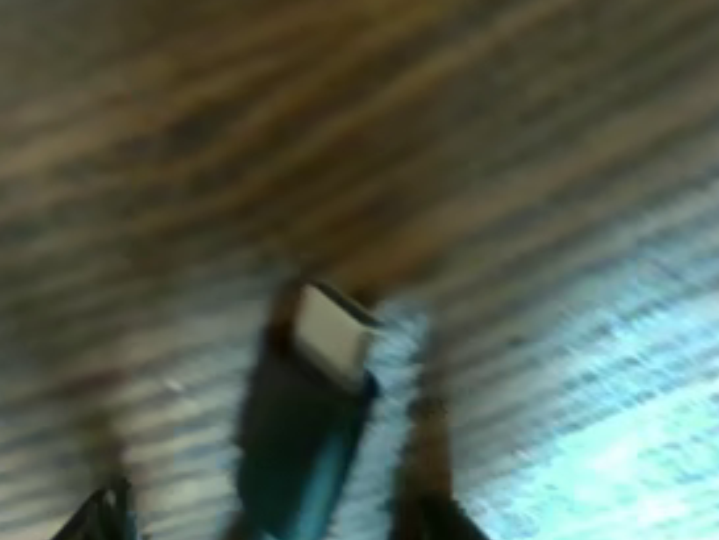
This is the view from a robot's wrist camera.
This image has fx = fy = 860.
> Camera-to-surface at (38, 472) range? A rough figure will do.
~96 millimeters
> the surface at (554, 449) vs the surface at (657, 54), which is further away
the surface at (554, 449)
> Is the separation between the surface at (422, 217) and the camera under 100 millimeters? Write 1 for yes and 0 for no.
1
